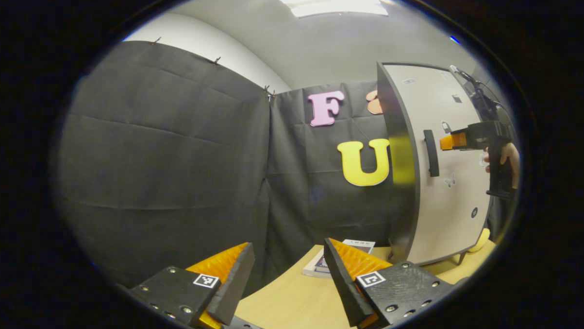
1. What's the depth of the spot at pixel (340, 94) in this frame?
about 111.1 centimeters
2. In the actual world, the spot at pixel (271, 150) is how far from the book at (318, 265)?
about 94.4 centimeters
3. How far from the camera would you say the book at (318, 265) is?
about 53.6 centimeters
